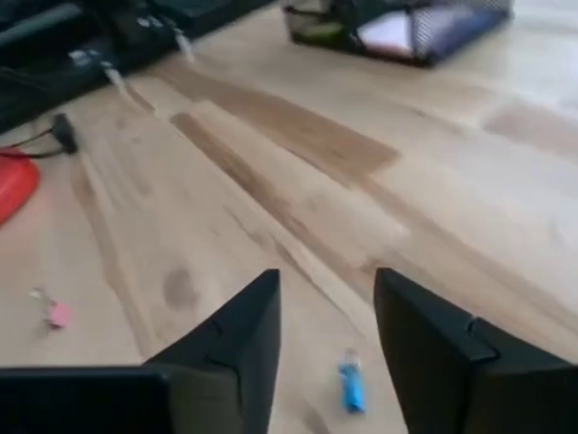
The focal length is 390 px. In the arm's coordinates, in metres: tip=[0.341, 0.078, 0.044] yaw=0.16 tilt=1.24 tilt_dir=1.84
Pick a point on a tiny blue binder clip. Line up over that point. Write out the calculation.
Tiny blue binder clip: at (349, 368)
Going straight down, the gripper lands at: (372, 377)
Error right in the picture ≈ -0.007 m
Error up in the picture ≈ 0.004 m
Picture right, in the arm's axes = (cos(yaw), sin(yaw)) = (cos(0.16), sin(0.16)) = (0.987, 0.159)
Picture up, in the arm's axes = (-sin(yaw), cos(yaw)) = (-0.159, 0.987)
Move = error right · picture right + error up · picture up = -0.007 · (0.987, 0.159) + 0.004 · (-0.159, 0.987) = (-0.008, 0.003) m
New position = tip + move = (0.341, 0.078) + (-0.008, 0.003) = (0.333, 0.081) m
Distance to move = √((-0.008)² + 0.003²) = 0.009 m
Lined up to begin with (within 0.02 m)? 0.009 < 0.02, so yes
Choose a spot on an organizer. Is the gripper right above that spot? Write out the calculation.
Organizer: at (413, 31)
Going straight down, the gripper lands at: (372, 377)
Error right in the picture ≈ 0.075 m
Error up in the picture ≈ 0.256 m
Picture right, in the arm's axes = (cos(yaw), sin(yaw)) = (cos(0.16), sin(0.16)) = (0.987, 0.159)
Picture up, in the arm's axes = (-sin(yaw), cos(yaw)) = (-0.159, 0.987)
Move = error right · picture right + error up · picture up = 0.075 · (0.987, 0.159) + 0.256 · (-0.159, 0.987) = (0.033, 0.265) m
New position = tip + move = (0.341, 0.078) + (0.033, 0.265) = (0.374, 0.343) m
Distance to move = √(0.033² + 0.265²) = 0.267 m
Lined up (within 0.02 m)? 0.267 ≥ 0.02, so no
